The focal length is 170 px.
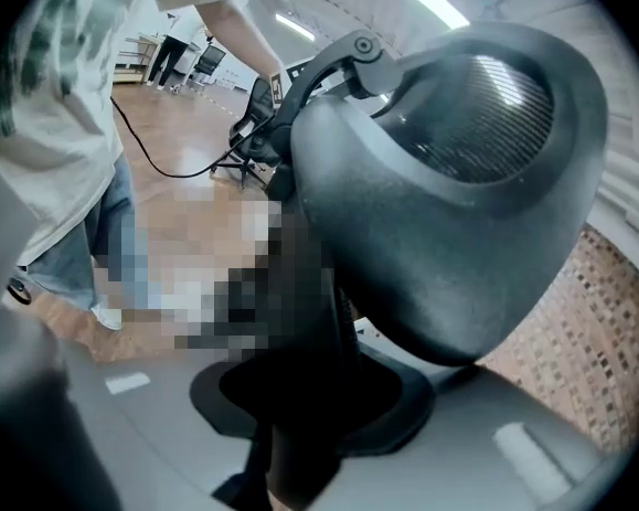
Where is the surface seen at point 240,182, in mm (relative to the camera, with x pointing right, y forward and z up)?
(-865, 1606, 791)

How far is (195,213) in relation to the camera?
105.9 centimetres

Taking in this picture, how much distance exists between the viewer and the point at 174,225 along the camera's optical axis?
89.9 cm

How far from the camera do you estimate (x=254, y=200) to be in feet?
5.249

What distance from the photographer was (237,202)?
1422mm

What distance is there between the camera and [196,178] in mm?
1231

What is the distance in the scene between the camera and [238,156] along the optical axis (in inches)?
51.45

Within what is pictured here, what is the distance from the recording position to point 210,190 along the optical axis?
1.268 metres

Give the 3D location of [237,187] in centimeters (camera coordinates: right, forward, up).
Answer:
(-84.9, 153.9, 70.9)

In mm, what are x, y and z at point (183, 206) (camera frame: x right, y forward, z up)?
(-1026, 1012, 361)

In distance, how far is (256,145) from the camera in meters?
1.233

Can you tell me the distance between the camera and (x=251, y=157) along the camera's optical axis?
1.302m
